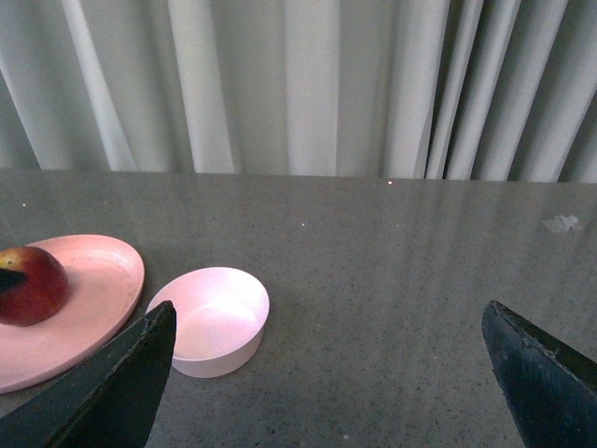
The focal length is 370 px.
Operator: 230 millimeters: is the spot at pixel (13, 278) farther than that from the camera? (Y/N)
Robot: Y
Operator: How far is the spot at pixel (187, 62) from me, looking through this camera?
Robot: 636 millimeters
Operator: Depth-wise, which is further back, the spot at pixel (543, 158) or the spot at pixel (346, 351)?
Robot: the spot at pixel (543, 158)
